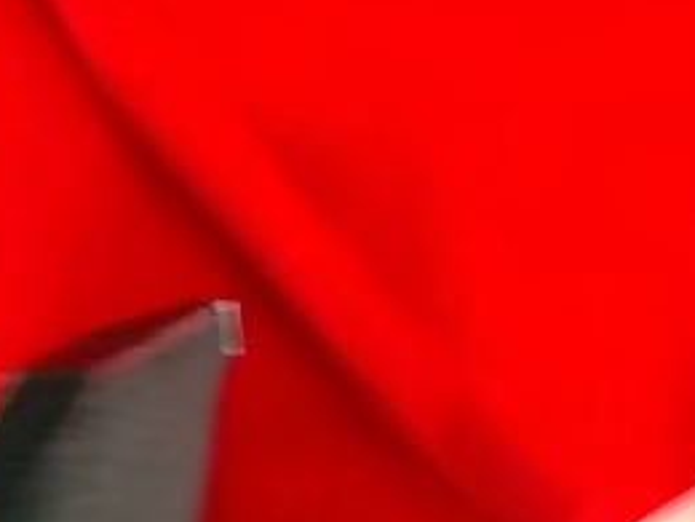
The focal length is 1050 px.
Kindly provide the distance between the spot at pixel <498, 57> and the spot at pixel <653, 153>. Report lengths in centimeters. 2.5 cm
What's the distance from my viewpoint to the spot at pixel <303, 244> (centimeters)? 12.6 cm
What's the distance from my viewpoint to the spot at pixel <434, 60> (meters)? 0.138 m
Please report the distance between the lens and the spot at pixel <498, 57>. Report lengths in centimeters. 13.9 cm
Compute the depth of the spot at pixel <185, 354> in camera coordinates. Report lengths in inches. 3.7 in
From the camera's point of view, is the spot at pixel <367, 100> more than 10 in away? No
